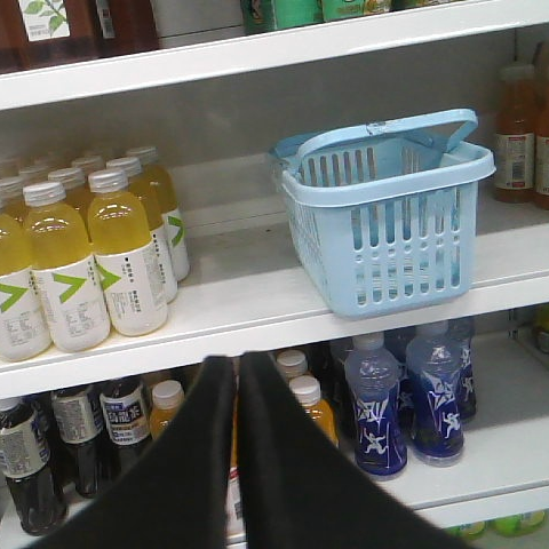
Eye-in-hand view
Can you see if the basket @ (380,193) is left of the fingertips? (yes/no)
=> No.
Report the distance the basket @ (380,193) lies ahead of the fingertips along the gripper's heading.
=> 0.40 metres.
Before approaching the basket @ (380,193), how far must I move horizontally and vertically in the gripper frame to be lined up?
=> 0.14 metres right / 0.07 metres down.
